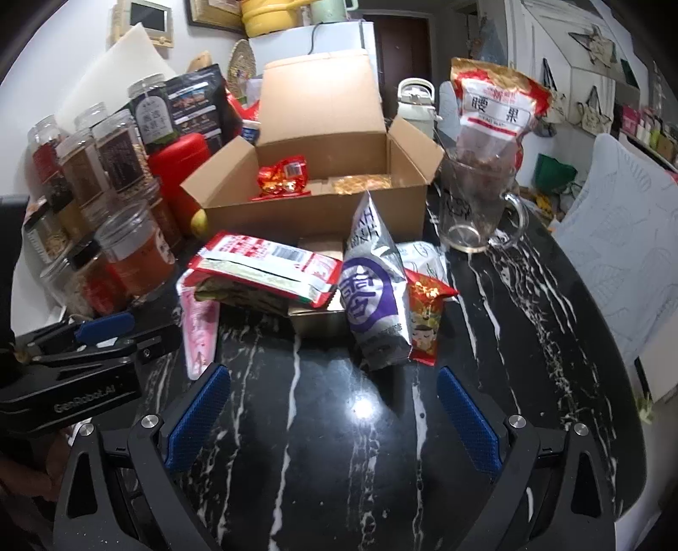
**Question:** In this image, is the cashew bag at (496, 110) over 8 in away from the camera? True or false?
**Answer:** true

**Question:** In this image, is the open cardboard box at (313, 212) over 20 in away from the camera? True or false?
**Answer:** false

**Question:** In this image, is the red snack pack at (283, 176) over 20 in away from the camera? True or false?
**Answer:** false

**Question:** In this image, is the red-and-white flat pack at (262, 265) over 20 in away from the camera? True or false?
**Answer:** false

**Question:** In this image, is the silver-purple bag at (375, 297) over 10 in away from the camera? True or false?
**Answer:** false

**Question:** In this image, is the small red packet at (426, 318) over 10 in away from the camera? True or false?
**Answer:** false

